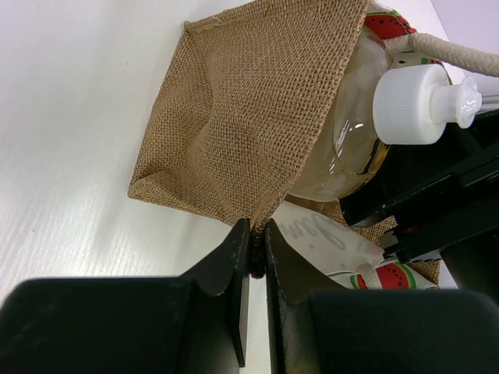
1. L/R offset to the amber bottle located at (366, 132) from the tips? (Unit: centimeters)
4.7 centimeters to the right.
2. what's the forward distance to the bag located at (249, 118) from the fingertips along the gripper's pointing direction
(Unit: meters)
0.036 meters.
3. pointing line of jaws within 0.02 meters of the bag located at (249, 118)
No.
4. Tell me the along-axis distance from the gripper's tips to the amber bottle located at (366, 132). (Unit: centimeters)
1.9 centimeters.
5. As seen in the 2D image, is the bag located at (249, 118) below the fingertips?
No.
